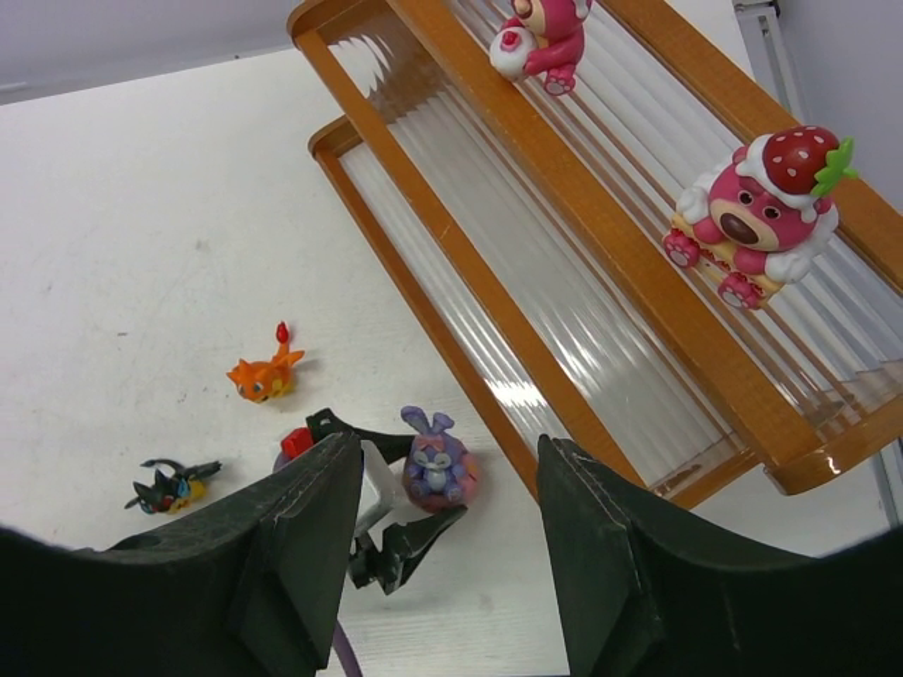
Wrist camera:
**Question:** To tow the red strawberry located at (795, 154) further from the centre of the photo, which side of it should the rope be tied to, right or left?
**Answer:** right

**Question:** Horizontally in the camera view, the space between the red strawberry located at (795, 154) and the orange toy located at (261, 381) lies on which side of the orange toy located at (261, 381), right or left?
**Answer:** right

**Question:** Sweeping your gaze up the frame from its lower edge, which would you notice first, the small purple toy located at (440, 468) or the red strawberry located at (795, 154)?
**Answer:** the small purple toy

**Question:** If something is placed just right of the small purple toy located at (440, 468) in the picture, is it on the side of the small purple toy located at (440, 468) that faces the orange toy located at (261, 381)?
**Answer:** no

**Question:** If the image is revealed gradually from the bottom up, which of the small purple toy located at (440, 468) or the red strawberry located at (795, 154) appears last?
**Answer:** the red strawberry

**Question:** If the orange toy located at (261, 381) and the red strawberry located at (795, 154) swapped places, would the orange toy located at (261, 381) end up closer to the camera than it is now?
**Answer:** yes

